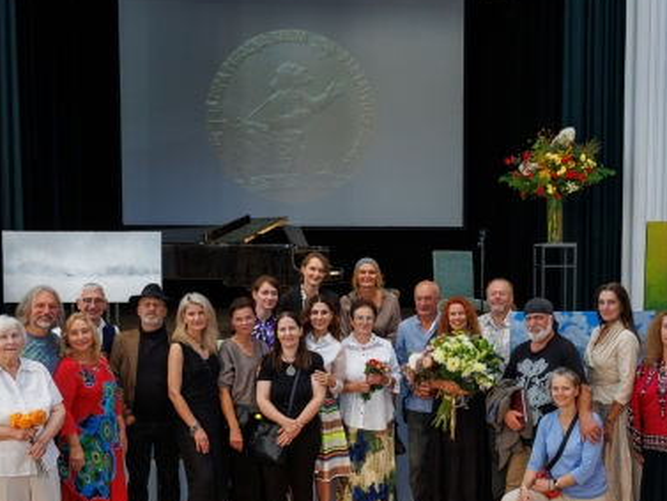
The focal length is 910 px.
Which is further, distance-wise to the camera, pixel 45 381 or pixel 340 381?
pixel 340 381

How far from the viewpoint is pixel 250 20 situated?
12.0m

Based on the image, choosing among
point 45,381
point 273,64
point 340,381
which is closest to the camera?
point 45,381

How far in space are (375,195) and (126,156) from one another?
131 inches

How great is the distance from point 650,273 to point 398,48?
5.85 m

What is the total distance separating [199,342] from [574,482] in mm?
2307

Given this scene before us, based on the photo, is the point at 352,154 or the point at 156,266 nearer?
the point at 156,266

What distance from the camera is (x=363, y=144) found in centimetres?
1221

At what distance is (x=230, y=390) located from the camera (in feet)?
18.1

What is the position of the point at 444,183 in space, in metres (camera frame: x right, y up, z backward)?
(1.54, 0.93, -12.55)

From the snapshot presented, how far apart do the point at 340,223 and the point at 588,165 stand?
4.05 metres

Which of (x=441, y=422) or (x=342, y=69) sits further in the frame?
(x=342, y=69)

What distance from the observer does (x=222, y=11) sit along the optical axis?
1203 cm

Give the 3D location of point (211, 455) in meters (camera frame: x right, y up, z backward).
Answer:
(-0.72, -1.21, -5.41)

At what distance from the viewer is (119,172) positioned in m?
12.3

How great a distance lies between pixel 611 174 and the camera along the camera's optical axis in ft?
30.4

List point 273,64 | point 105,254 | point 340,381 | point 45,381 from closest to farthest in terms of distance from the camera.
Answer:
point 45,381 < point 340,381 < point 105,254 < point 273,64

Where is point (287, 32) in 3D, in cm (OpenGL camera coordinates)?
(-59, 282, -1197)

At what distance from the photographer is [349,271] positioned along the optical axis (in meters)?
12.7

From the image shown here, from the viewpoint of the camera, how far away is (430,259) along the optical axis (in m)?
12.8

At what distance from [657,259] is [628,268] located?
187 centimetres

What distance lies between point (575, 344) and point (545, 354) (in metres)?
0.69

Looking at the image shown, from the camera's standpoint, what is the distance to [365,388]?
18.1ft
